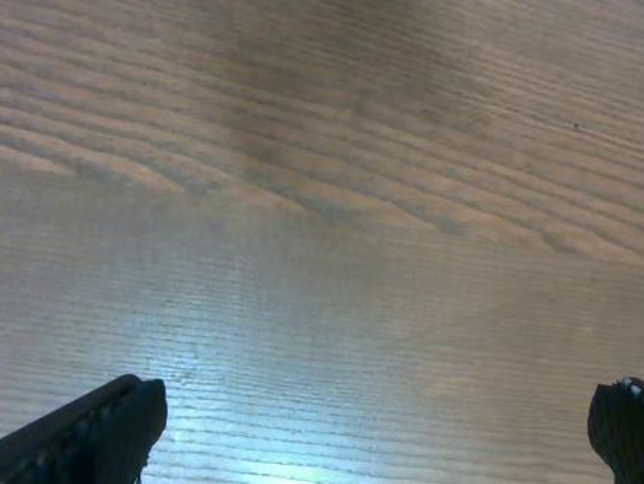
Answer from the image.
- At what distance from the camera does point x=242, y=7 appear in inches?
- I'd estimate 11.5 inches.
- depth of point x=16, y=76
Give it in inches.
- I'd say 11.0 inches.
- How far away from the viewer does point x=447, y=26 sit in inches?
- 12.2 inches.
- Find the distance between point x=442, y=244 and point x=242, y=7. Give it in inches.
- roughly 7.7 inches
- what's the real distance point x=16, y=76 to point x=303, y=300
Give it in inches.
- Somewhere around 8.0 inches.
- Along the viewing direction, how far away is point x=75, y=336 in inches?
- Its depth is about 11.2 inches.
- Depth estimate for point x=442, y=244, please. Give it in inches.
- Estimated at 12.2 inches.
